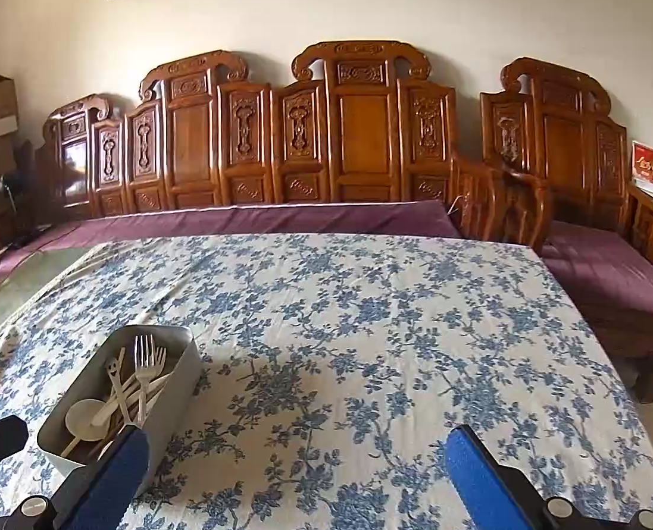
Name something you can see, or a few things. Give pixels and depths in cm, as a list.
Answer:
- carved wooden bench (358,128): 131.7 cm

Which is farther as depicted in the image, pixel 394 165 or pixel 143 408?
pixel 394 165

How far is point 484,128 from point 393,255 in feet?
2.958

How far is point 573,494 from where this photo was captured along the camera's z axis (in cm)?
23.5

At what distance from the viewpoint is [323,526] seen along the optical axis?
239 mm

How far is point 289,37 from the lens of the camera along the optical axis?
4.162 ft

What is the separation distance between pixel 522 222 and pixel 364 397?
78.1cm

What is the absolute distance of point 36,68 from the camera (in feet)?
4.485

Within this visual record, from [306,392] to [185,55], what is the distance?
60.81 inches

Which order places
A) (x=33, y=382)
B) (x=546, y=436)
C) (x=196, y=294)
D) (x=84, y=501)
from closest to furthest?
(x=84, y=501), (x=546, y=436), (x=33, y=382), (x=196, y=294)

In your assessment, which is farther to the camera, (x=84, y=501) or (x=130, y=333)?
(x=130, y=333)

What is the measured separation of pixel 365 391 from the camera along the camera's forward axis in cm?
37.8

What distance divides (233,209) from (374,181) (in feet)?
1.762

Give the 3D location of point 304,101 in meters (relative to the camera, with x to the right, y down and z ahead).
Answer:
(-0.073, -0.641, 1.327)

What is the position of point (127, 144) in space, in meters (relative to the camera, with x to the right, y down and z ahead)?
(-0.894, -0.595, 1.458)

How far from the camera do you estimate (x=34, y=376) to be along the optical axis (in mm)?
396

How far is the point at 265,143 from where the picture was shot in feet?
4.515

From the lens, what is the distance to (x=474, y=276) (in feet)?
1.992
